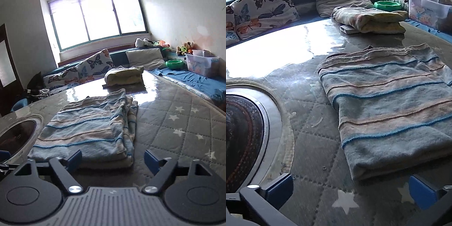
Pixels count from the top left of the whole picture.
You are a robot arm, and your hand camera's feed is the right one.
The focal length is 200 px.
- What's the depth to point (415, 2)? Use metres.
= 1.462
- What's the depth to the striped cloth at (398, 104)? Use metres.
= 0.228
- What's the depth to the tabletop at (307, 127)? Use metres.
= 0.236
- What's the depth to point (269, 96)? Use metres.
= 0.293
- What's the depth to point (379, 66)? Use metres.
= 0.287
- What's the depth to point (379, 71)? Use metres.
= 0.280
